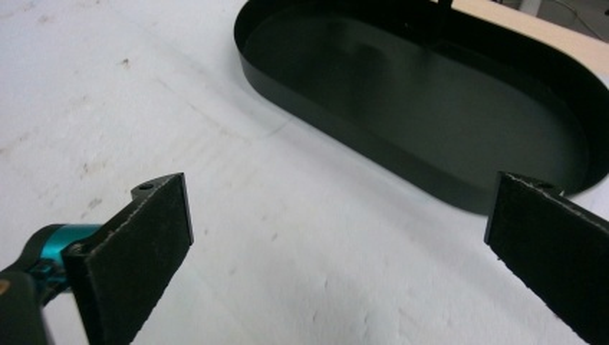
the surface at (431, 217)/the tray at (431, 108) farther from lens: tray at (431, 108)
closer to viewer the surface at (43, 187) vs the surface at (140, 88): surface at (43, 187)
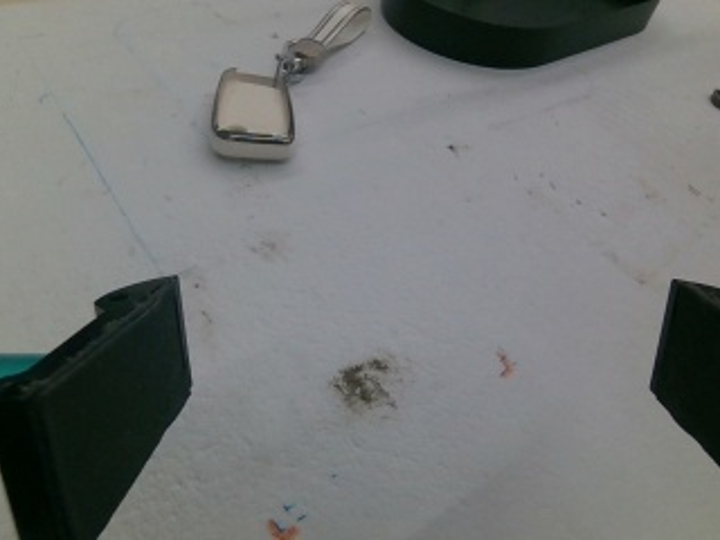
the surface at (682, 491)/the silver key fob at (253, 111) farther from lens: silver key fob at (253, 111)
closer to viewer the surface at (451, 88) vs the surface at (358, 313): surface at (358, 313)
